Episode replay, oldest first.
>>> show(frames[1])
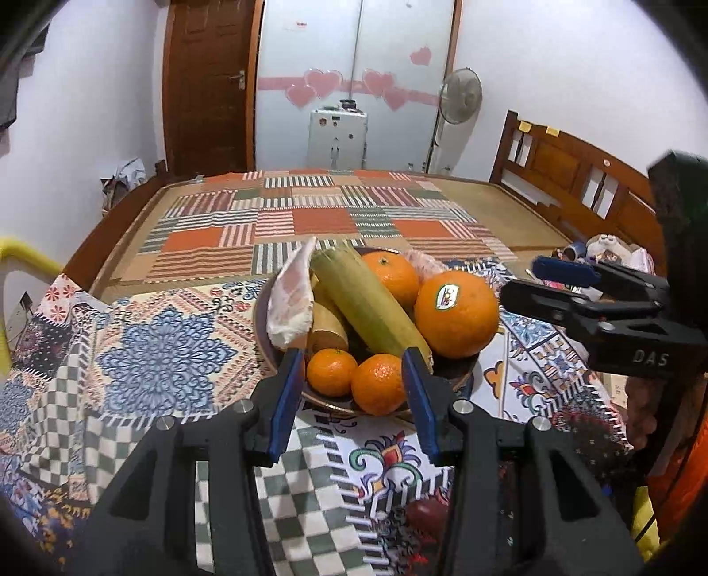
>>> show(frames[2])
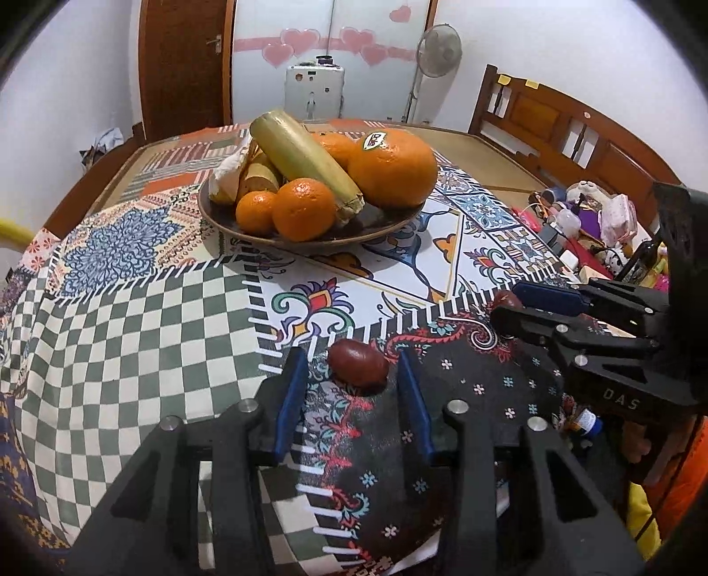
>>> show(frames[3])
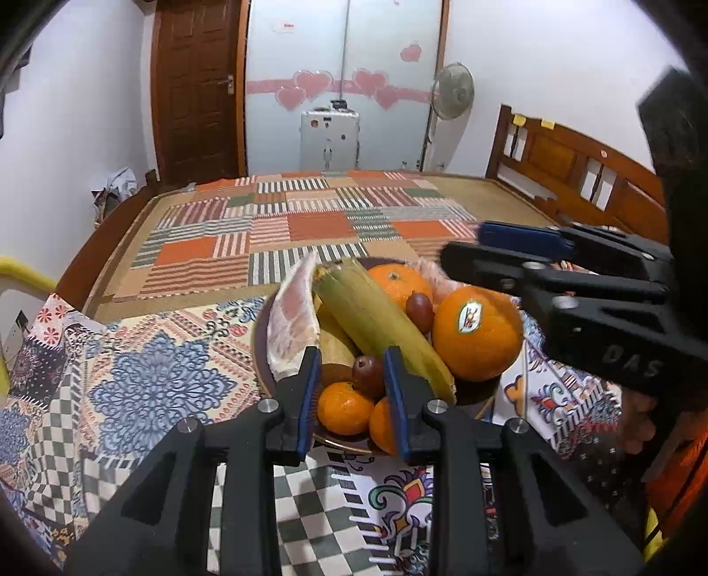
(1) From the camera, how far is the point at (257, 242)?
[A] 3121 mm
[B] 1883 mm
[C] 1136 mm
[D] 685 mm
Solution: [D] 685 mm
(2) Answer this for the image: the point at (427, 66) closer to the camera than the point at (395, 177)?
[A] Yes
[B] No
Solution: [B] No
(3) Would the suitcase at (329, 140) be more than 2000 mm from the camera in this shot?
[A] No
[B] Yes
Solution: [A] No
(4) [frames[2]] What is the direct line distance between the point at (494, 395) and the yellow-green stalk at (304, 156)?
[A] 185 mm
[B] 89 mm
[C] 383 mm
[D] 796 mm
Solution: [A] 185 mm
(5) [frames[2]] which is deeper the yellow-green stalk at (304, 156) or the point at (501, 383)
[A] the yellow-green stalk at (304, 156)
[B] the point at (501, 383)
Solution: [A] the yellow-green stalk at (304, 156)
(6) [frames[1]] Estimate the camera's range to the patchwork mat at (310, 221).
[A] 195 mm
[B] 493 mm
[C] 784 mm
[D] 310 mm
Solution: [C] 784 mm
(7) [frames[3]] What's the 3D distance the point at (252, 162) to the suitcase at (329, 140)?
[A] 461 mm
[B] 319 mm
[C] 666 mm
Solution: [C] 666 mm
